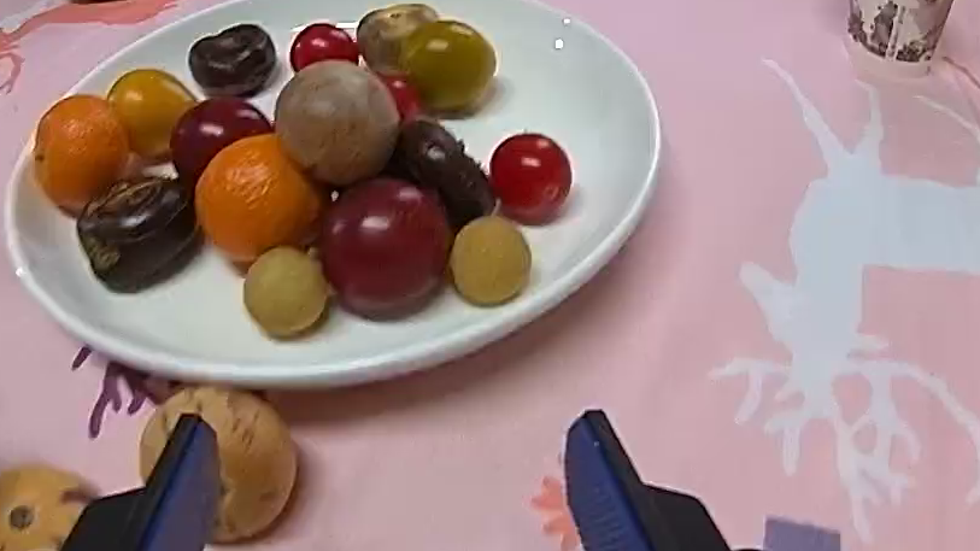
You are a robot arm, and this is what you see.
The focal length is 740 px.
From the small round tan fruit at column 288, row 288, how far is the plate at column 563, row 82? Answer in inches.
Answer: 6.5
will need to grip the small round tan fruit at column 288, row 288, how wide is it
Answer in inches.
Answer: 1.0
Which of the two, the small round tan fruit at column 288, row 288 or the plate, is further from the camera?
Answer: plate
